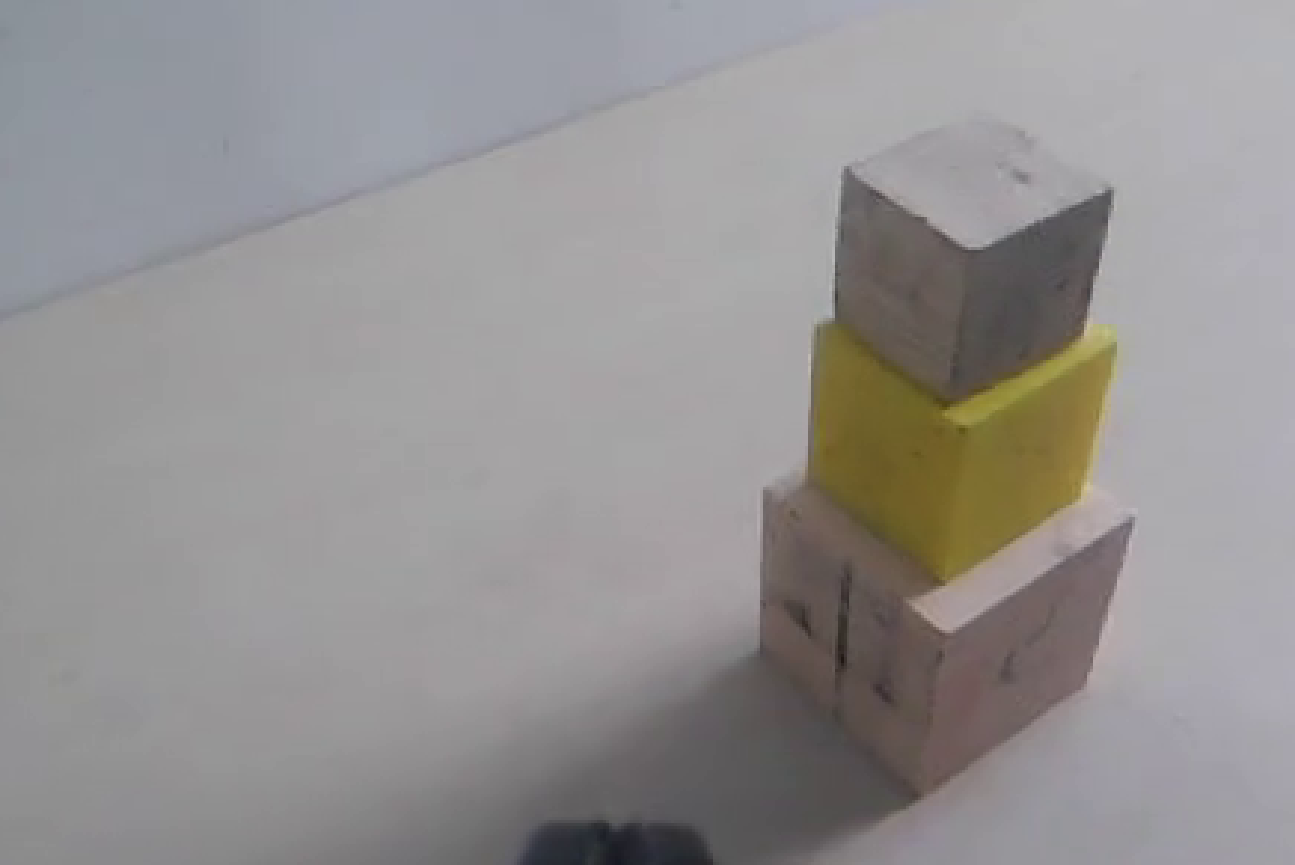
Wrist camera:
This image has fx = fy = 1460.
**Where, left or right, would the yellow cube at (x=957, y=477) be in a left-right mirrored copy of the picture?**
left

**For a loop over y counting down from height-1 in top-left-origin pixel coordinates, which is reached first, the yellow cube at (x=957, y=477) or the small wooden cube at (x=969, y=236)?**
the yellow cube

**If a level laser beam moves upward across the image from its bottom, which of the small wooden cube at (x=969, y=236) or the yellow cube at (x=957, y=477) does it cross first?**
the yellow cube

